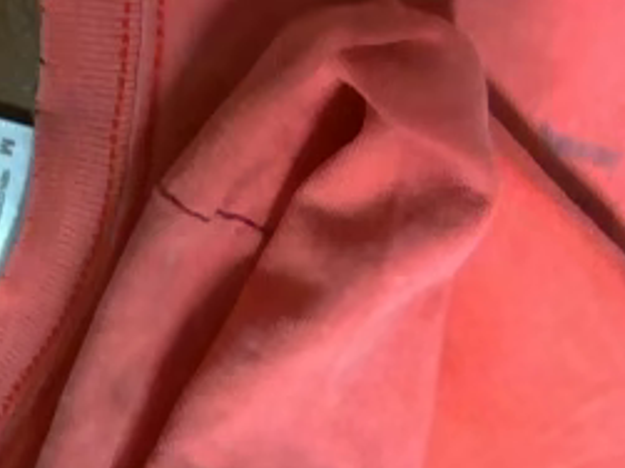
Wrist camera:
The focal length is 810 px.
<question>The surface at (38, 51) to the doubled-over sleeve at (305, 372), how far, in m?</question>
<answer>0.079</answer>
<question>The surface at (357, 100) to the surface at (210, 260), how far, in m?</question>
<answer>0.041</answer>
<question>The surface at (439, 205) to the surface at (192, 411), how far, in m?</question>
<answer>0.061</answer>
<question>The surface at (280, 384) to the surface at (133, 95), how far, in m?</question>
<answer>0.062</answer>
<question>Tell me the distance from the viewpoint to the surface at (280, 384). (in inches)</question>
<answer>6.2</answer>
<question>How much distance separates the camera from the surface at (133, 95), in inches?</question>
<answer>6.0</answer>
